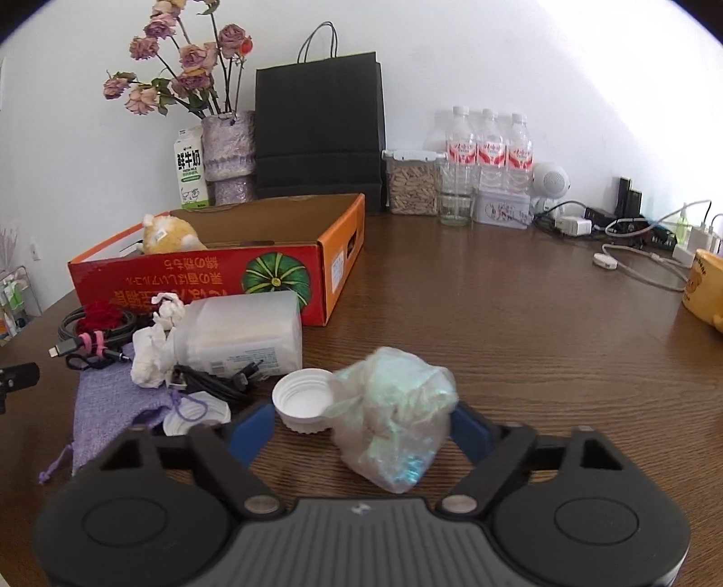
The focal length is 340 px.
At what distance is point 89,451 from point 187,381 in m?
0.086

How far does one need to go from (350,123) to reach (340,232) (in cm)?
38.3

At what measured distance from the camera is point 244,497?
57 mm

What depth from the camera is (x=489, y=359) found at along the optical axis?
23.5cm

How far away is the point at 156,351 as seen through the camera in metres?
0.204

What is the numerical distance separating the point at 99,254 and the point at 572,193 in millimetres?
900

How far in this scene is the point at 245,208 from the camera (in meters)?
0.460

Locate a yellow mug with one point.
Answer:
(705, 285)

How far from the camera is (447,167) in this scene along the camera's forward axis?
1.829ft

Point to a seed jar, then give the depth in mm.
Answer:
(414,185), 592 mm

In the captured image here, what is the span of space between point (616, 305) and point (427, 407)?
32.3 cm

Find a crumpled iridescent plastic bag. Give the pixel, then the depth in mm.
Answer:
(393, 425), 122 mm

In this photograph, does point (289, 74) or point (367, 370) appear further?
point (289, 74)

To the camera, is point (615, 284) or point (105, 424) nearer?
point (105, 424)

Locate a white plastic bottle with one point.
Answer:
(244, 334)

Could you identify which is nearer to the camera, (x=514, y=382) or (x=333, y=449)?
(x=333, y=449)

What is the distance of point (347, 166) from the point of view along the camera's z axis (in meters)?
0.588

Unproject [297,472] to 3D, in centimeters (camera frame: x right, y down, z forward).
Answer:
(-3.3, 7.6, 16.1)

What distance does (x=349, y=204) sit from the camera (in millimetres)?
439

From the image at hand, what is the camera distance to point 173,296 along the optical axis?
9.63 inches

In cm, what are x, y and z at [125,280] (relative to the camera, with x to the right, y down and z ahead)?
(-24.2, -4.7, 27.9)
